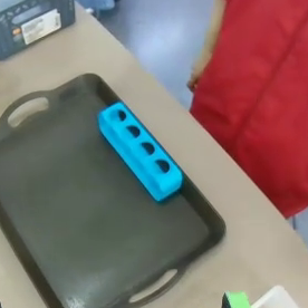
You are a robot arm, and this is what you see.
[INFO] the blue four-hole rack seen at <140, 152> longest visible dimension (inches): 7.0
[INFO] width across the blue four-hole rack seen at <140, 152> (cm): 6.2
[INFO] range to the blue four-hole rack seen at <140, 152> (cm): 62.8
